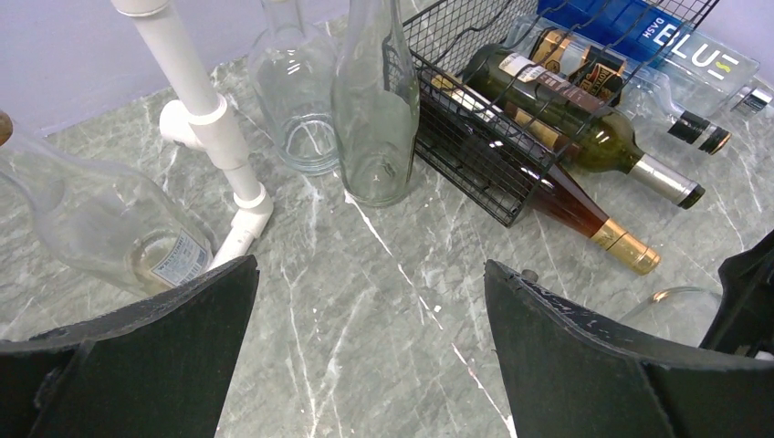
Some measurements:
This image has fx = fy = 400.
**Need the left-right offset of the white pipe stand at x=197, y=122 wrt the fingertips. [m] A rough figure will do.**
About 0.14 meters to the left.

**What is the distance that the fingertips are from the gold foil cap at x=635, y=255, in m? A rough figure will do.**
The gold foil cap at x=635, y=255 is 0.35 meters away.

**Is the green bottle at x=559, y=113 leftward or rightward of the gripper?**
I'd say right.

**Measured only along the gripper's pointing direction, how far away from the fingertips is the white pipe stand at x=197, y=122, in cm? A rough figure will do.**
Around 16 centimeters forward.

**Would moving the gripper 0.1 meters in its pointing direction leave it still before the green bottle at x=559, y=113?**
yep

